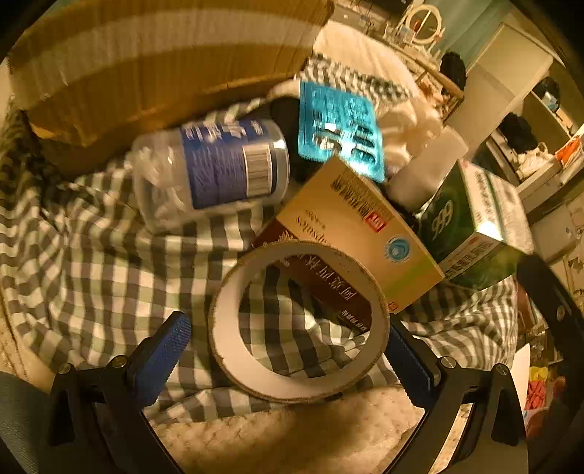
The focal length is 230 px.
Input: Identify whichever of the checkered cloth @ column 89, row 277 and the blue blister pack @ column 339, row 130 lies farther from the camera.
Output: Of the checkered cloth @ column 89, row 277 and the blue blister pack @ column 339, row 130, the one with the larger depth is the blue blister pack.
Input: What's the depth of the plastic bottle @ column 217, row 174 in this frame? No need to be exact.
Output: From the lens, the plastic bottle @ column 217, row 174 is about 0.10 m away.
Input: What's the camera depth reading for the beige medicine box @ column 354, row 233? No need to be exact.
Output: From where the picture was taken, the beige medicine box @ column 354, row 233 is about 0.11 m away.
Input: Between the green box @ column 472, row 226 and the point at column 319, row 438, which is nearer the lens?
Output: Comparing the point at column 319, row 438 with the green box @ column 472, row 226, the nearer to the camera is the point at column 319, row 438.
